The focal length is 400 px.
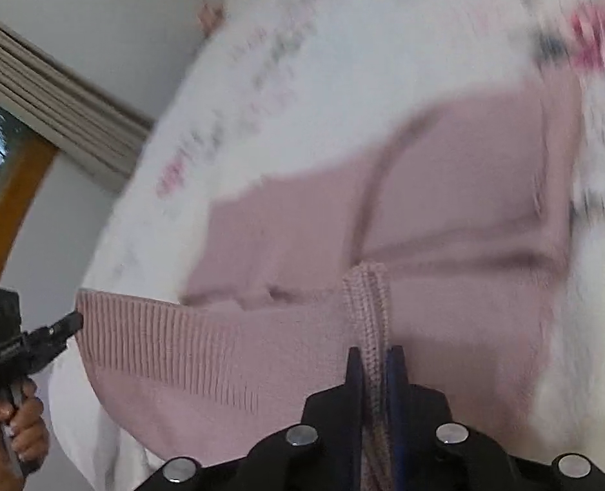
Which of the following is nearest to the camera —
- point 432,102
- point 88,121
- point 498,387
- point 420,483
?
point 420,483

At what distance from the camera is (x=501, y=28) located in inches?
12.81

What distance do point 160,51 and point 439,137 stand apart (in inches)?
74.94

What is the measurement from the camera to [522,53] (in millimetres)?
287

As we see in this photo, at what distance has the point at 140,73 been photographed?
5.478ft

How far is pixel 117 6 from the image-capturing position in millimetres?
1550

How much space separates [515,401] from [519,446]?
2.5cm

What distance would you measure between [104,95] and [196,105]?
0.780 metres

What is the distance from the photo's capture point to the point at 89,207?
1498 mm

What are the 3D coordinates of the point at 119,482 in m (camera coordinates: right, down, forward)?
(-0.316, 0.371, 0.508)

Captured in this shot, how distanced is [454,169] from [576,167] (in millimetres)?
103

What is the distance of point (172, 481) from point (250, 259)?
39.1cm

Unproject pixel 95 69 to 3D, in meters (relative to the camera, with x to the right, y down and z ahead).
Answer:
(-0.967, -0.777, 1.486)

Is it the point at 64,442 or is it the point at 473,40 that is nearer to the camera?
the point at 473,40

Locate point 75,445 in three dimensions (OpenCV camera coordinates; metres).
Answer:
(-0.519, 0.419, 0.679)

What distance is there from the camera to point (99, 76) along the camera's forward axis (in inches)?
59.22

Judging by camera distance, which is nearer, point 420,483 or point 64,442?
point 420,483

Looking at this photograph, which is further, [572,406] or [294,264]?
[294,264]

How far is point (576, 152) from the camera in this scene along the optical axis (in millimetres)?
210

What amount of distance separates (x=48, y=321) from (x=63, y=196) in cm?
50.2

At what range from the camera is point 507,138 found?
10.35 inches

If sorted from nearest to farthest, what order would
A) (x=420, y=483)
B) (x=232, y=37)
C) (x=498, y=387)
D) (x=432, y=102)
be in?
(x=420, y=483) → (x=498, y=387) → (x=432, y=102) → (x=232, y=37)

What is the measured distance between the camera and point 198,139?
865 millimetres
